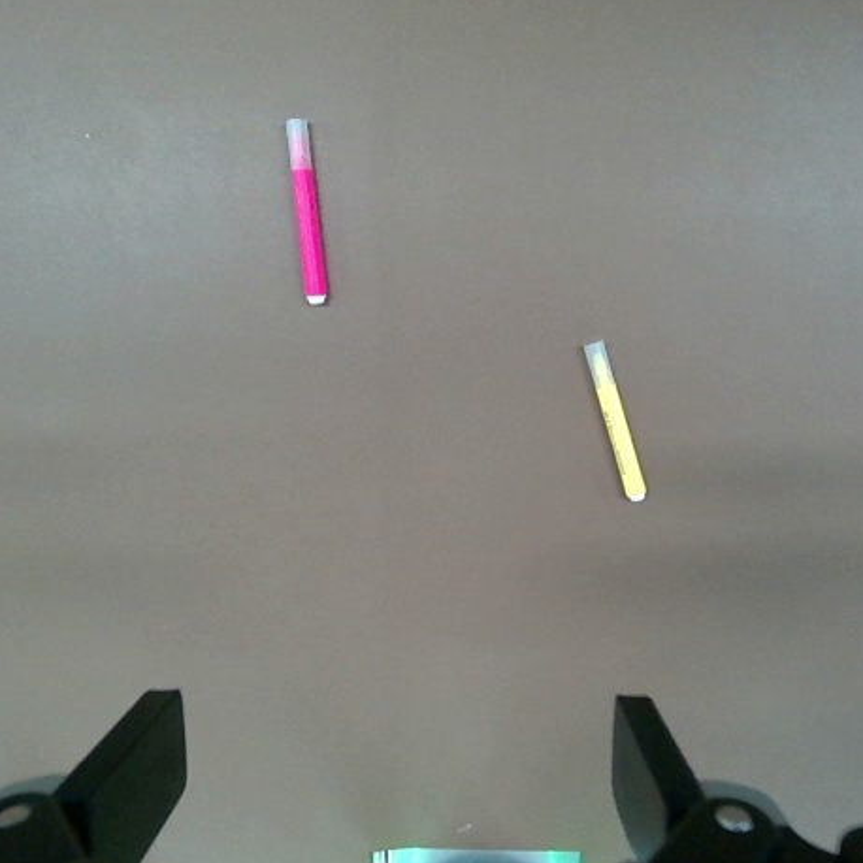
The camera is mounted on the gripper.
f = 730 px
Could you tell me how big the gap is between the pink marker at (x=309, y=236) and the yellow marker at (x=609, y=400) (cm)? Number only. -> 20.2
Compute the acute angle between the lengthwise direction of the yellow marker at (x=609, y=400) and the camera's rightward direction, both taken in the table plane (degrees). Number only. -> 72
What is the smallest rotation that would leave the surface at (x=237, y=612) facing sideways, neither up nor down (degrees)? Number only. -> 90
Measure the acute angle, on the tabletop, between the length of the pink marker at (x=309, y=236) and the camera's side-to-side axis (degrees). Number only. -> 85
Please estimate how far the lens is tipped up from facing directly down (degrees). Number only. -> 11
